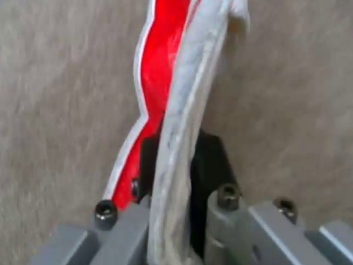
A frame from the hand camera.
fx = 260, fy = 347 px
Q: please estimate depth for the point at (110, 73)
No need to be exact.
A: about 169 millimeters
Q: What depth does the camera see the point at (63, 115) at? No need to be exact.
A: about 164 millimeters
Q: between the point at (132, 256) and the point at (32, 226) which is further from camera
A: the point at (32, 226)
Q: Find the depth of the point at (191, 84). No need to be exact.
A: about 82 millimeters
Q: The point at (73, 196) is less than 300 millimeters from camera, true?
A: yes
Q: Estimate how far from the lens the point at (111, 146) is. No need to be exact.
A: about 154 millimeters
